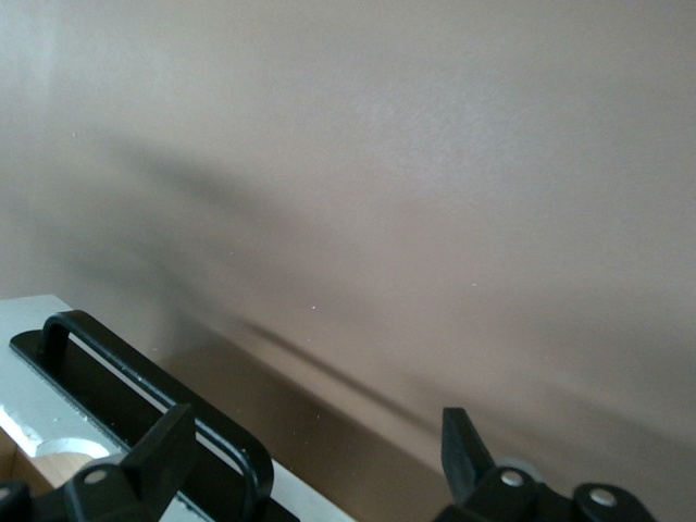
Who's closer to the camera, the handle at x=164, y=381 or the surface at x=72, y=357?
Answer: The handle at x=164, y=381 is the nearer one.
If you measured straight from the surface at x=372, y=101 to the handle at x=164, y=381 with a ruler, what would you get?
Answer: ~22.8 centimetres
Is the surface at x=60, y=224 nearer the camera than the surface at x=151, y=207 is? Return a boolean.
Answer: False
